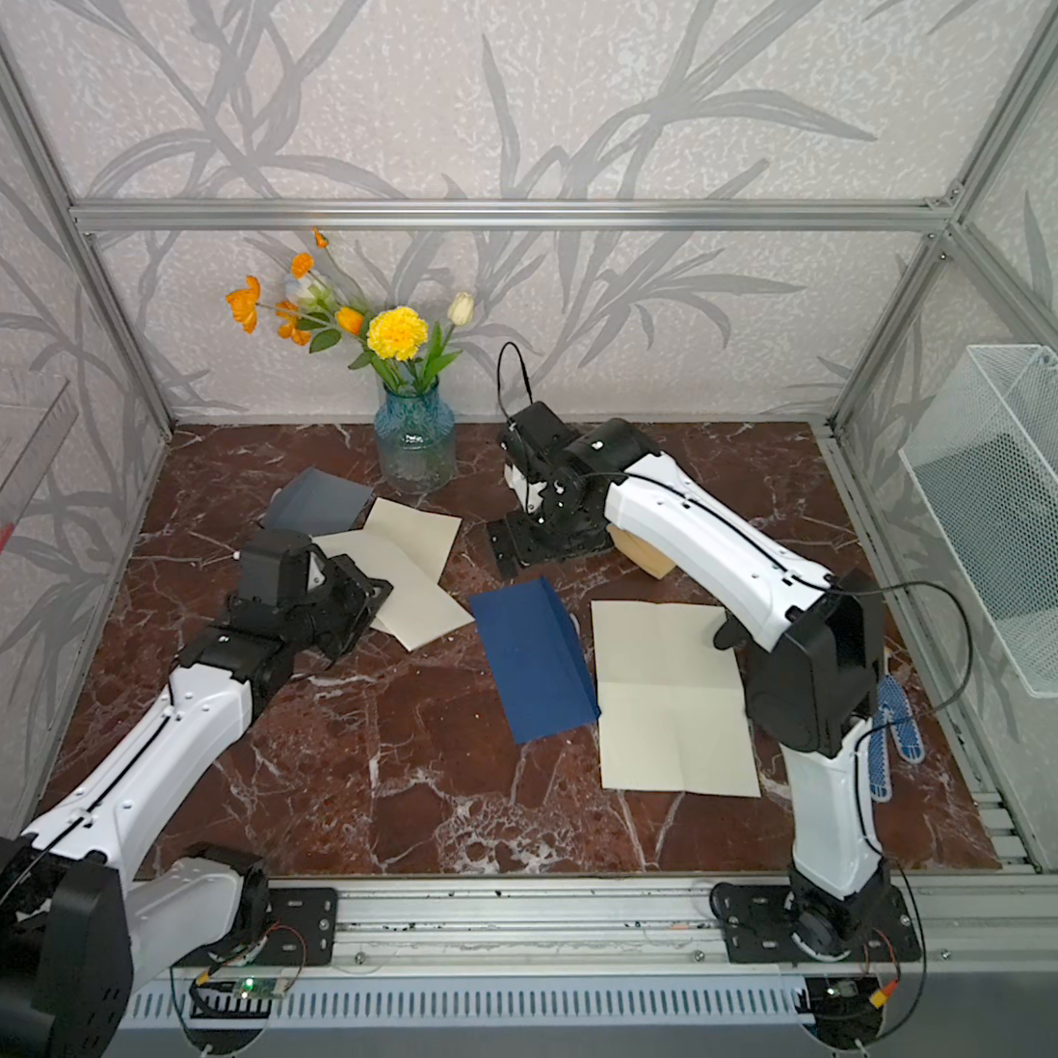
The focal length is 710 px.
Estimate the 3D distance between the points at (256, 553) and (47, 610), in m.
0.491
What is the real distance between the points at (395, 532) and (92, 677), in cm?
45.0
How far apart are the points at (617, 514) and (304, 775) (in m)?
0.521
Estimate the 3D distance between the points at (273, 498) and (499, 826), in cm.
54.6
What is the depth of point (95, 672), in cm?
94.1
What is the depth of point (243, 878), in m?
0.646
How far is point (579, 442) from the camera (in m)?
0.636
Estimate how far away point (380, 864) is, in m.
0.795
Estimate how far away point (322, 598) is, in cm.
73.1
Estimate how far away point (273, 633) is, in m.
0.648
